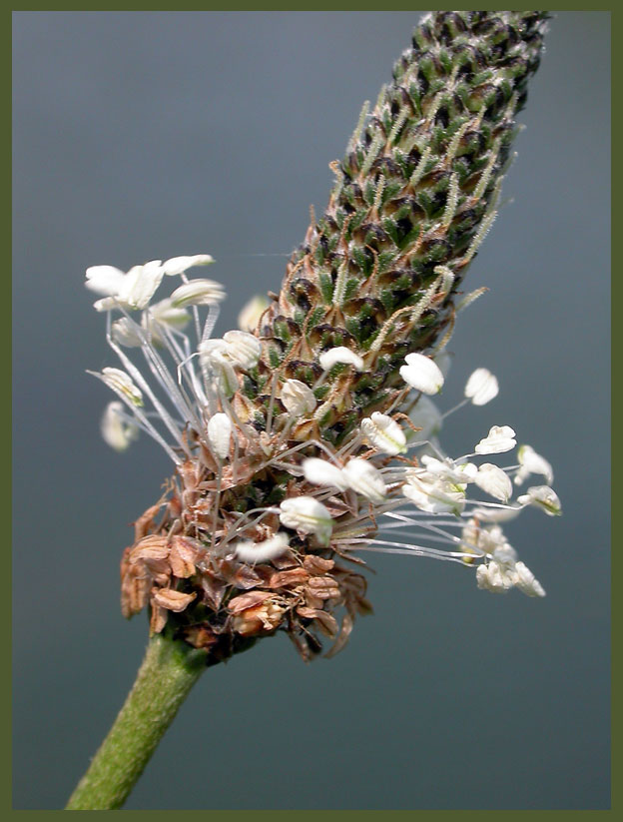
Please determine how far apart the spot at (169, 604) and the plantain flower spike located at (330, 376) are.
1.1 centimeters
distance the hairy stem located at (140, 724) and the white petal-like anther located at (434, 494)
1.5 centimeters
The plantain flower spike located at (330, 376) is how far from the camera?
4.5 centimeters
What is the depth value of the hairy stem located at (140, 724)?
4.7 centimeters
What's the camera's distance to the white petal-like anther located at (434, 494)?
4.5 centimeters
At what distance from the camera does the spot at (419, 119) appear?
4.5 centimeters
